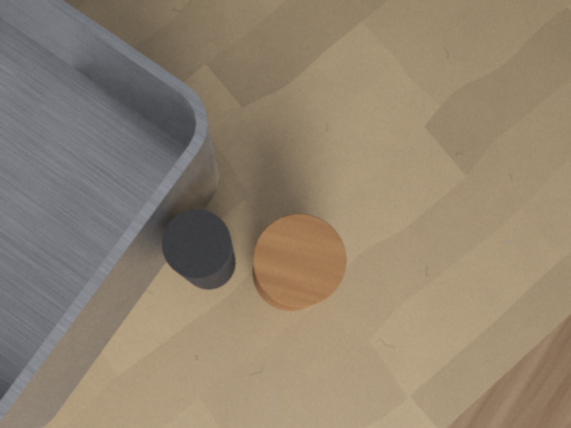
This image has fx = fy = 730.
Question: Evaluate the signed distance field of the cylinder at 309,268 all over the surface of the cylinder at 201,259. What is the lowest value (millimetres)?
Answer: 9

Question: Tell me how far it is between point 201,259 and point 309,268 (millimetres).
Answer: 45

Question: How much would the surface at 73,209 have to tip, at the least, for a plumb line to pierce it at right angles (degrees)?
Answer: 0

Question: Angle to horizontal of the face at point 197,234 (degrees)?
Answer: 0

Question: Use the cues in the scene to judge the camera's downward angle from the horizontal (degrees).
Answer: 81

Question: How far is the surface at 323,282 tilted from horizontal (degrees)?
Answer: 0

